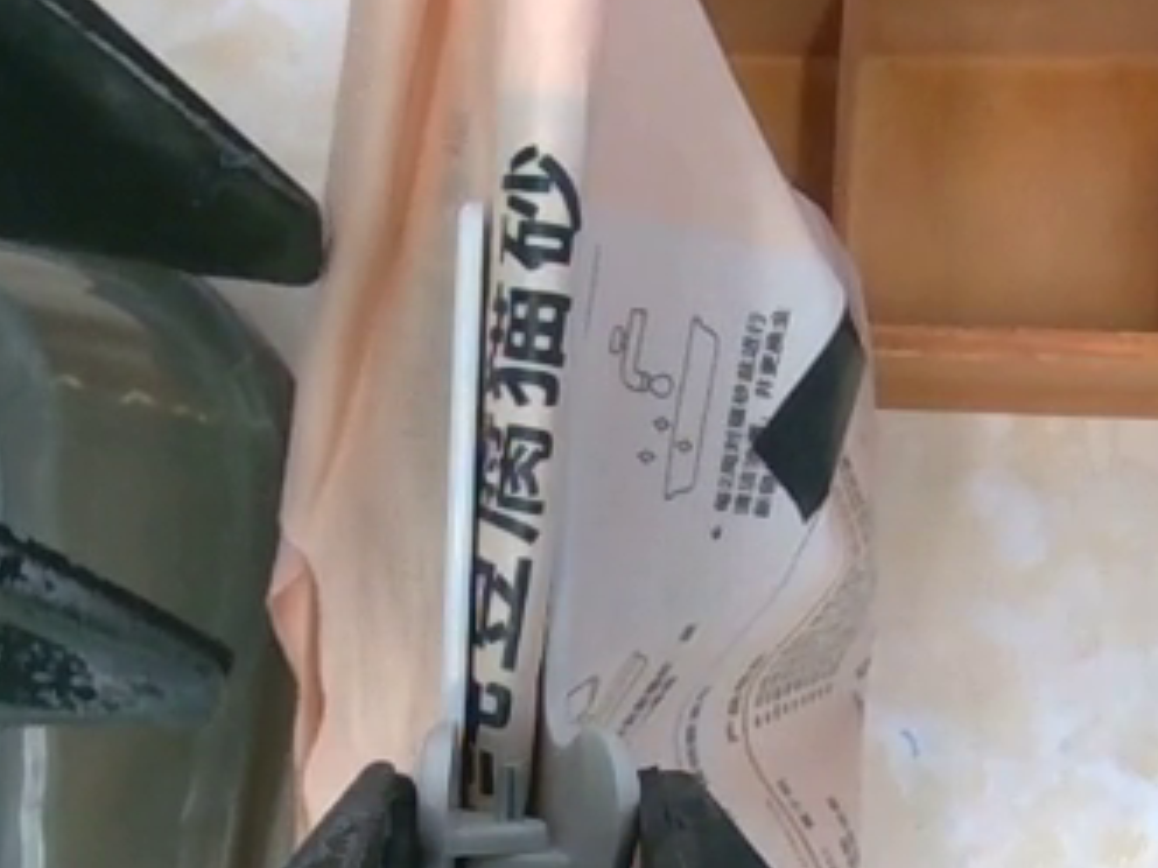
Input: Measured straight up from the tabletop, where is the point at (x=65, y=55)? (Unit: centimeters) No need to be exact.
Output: approx. 21 cm
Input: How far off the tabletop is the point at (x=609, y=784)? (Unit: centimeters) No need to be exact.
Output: approx. 22 cm
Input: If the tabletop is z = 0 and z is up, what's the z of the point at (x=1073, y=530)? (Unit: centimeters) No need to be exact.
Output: approx. 0 cm
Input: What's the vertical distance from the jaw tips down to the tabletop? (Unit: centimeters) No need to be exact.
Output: approx. 21 cm
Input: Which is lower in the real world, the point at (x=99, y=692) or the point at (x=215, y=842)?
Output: the point at (x=215, y=842)
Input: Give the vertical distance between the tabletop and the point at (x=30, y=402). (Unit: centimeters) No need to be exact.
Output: approx. 12 cm
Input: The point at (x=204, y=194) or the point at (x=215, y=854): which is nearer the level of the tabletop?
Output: the point at (x=215, y=854)
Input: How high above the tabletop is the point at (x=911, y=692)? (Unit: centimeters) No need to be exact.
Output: approx. 0 cm
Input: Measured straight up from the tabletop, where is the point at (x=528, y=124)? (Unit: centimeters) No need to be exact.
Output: approx. 23 cm
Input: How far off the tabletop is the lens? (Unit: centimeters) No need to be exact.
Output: approx. 36 cm
